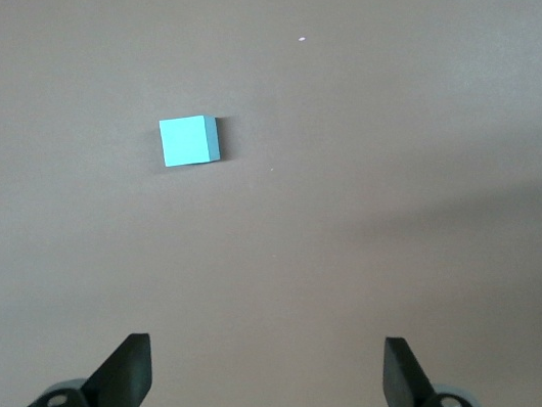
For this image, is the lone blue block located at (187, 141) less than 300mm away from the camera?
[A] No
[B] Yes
[A] No

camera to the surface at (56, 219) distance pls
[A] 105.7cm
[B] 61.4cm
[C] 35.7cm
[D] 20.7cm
[B] 61.4cm

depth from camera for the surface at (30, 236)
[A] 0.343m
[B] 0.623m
[B] 0.623m

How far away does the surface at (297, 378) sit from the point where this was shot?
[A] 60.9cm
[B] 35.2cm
[A] 60.9cm

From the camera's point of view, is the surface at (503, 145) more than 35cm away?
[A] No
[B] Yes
[B] Yes

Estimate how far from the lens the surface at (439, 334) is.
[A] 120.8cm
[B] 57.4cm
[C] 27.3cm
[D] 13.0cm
[B] 57.4cm

